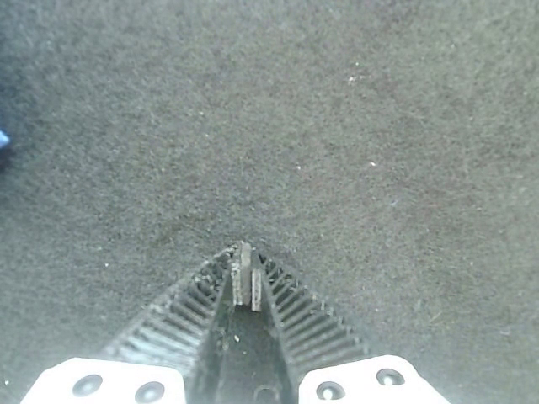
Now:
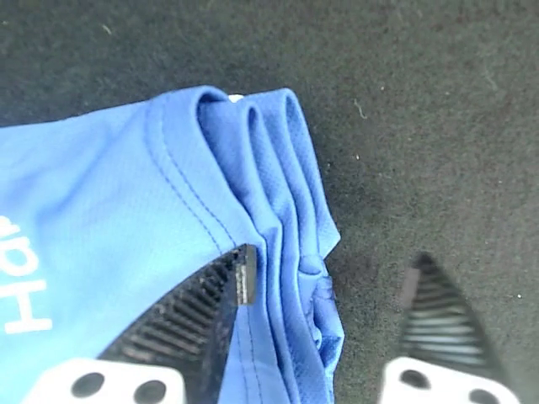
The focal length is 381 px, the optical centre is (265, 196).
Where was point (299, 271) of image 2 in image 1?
out of view
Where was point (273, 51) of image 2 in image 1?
out of view
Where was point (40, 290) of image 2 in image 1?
out of view
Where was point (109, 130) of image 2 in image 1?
out of view
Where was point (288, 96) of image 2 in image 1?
out of view
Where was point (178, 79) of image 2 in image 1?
out of view
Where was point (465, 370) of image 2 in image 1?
on the gripper
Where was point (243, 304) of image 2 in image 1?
moved
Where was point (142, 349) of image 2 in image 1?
moved
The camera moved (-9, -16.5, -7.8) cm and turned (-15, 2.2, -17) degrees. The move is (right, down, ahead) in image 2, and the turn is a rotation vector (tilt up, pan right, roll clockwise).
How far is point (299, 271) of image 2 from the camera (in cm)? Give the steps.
In image 1: out of view, so can't triangulate
Estimated depth ≈ 12.6 cm
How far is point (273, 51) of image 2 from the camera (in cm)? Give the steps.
In image 1: out of view, so can't triangulate
Estimated depth ≈ 11.9 cm
